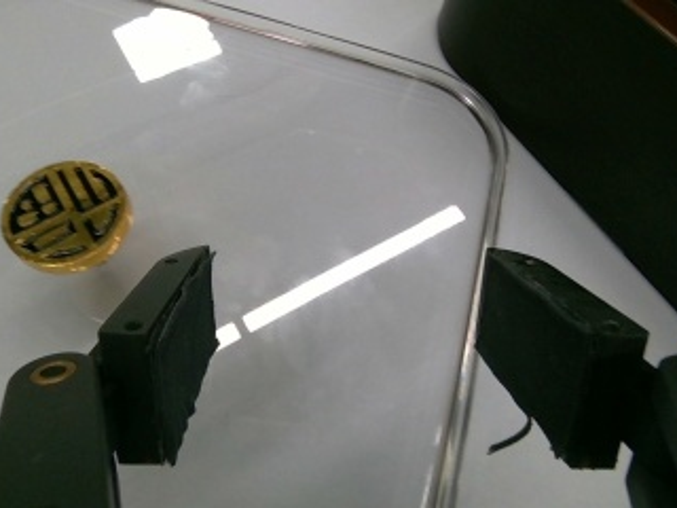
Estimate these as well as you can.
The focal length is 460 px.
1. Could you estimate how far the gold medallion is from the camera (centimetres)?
Maybe 11.9 cm.
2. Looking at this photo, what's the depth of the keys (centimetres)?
I'd need a view that shows the keys, and this one doesn't.
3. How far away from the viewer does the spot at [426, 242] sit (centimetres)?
Estimated at 17.2 cm.
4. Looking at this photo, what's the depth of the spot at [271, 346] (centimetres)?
14.9 cm from the camera.
